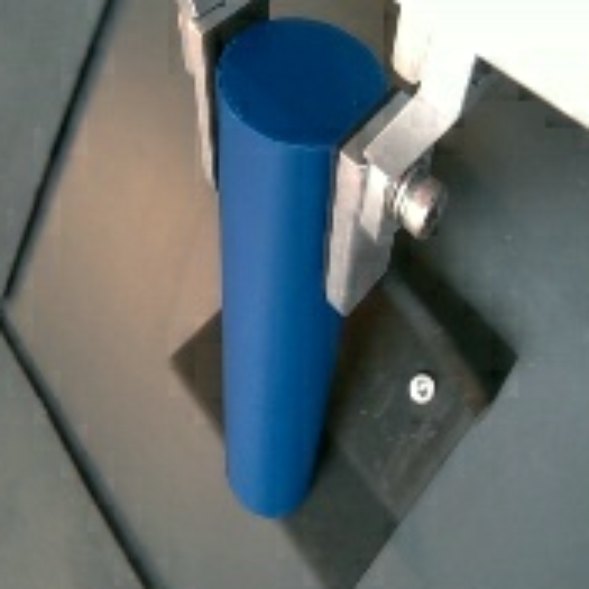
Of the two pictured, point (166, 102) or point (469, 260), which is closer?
point (469, 260)

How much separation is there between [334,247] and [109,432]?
259 mm

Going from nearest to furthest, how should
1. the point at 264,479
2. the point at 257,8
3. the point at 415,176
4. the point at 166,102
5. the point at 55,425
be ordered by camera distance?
the point at 415,176, the point at 257,8, the point at 264,479, the point at 166,102, the point at 55,425

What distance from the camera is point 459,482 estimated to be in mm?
236

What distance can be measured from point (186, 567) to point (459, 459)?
173 millimetres

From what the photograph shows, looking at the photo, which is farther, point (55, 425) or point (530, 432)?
point (55, 425)

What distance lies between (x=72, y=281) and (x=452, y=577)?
0.267 meters

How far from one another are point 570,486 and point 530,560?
0.030 meters

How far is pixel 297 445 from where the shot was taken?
0.195 m

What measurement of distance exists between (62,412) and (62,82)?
0.167 meters

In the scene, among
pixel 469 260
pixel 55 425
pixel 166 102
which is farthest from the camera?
pixel 55 425

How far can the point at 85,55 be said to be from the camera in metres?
0.323

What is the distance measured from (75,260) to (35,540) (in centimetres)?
13.8

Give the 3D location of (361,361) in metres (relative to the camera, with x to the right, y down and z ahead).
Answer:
(0.031, 0.024, 0.247)

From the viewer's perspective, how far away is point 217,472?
29.8cm

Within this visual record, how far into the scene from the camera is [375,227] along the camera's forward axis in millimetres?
113

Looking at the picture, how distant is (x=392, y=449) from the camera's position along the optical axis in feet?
0.794

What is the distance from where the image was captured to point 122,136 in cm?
31.9

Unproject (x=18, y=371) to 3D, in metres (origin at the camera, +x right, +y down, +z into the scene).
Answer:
(-0.201, 0.042, 0.368)

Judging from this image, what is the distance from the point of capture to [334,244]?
127mm

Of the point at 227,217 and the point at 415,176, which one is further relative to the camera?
the point at 227,217

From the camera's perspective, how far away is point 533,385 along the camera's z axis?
8.68 inches

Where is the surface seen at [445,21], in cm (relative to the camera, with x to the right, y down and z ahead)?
(2.2, -3.0, 7.8)
